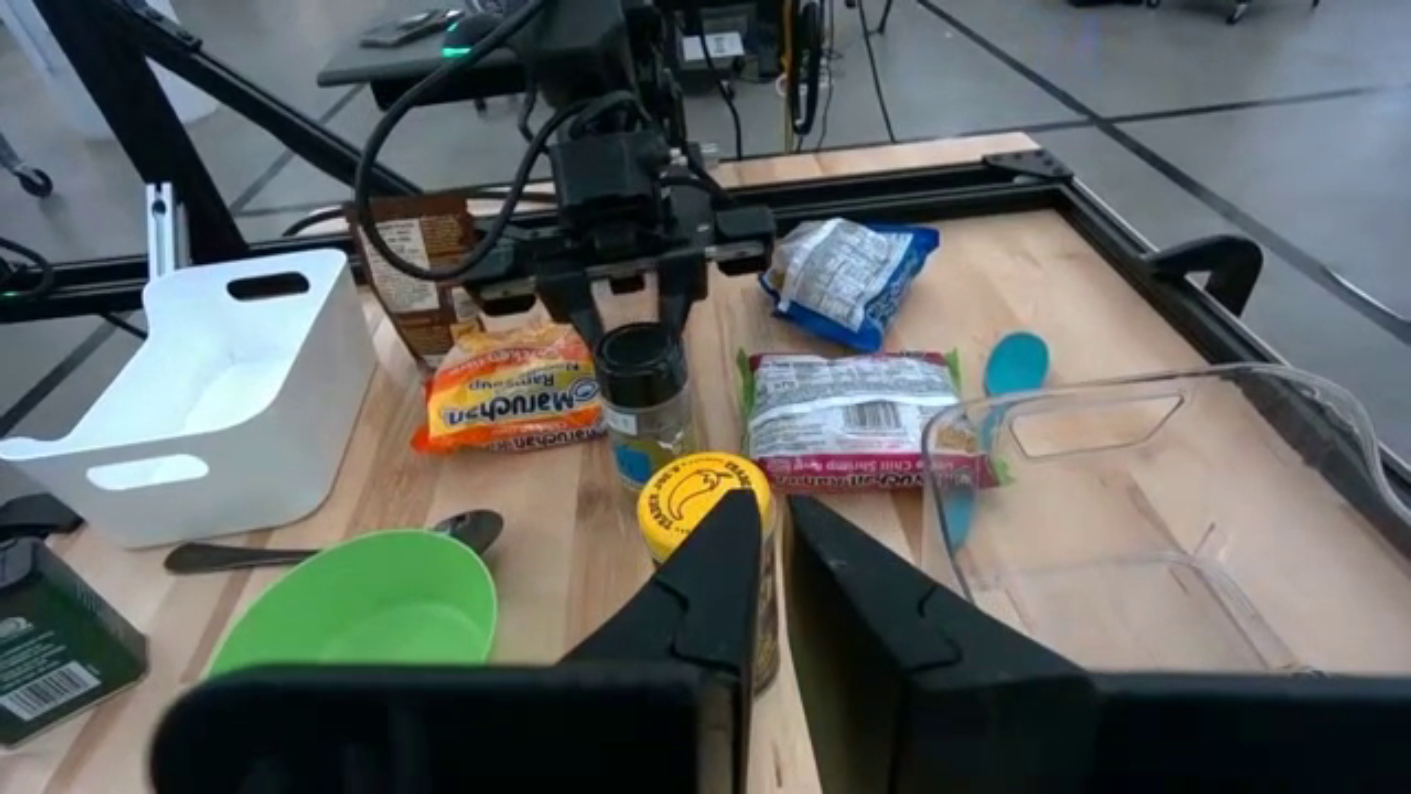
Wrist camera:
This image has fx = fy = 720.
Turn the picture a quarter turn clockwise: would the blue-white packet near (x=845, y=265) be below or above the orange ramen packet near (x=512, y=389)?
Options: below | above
below
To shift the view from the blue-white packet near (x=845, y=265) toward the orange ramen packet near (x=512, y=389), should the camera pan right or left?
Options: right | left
left
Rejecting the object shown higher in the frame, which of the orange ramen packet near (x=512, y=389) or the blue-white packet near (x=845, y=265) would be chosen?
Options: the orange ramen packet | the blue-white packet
the orange ramen packet
